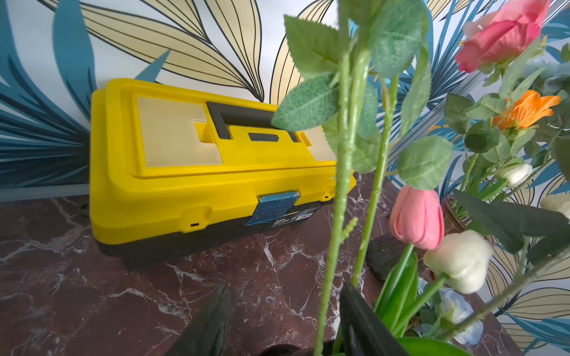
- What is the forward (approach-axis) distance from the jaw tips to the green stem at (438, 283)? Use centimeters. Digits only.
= 3.5
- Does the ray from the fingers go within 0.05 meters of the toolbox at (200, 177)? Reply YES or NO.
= NO
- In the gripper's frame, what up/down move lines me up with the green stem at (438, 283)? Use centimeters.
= down: 4.3
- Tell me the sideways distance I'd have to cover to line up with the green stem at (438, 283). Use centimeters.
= right: 11.2
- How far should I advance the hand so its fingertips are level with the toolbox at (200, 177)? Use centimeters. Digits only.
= 10.9
